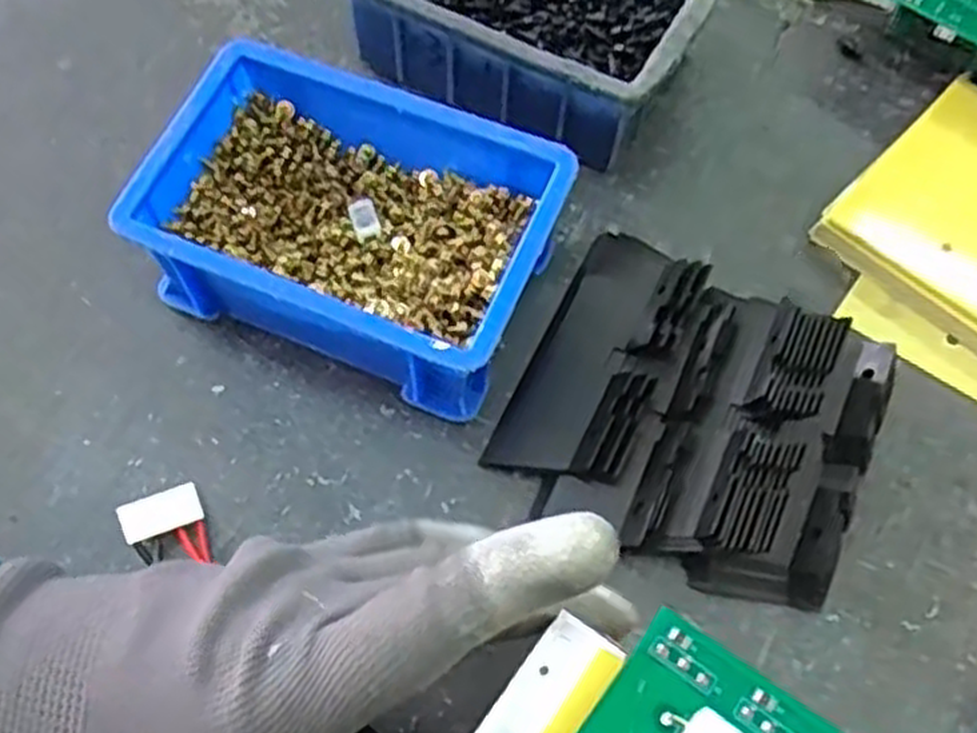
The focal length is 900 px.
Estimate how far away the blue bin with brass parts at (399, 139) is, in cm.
35.2
